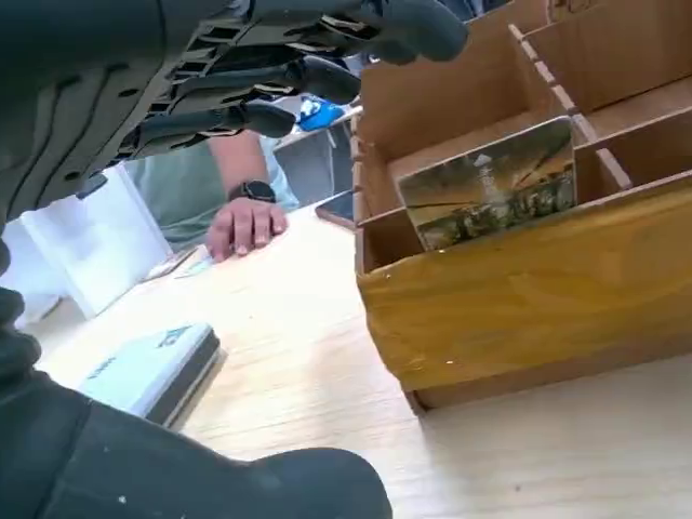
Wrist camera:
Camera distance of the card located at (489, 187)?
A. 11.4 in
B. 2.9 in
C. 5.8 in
C
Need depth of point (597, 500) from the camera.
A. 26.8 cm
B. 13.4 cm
B
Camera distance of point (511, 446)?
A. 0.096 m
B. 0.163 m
B
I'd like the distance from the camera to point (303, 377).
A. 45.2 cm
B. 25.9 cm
B
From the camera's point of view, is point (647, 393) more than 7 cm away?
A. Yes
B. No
A
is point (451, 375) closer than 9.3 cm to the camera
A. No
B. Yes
A
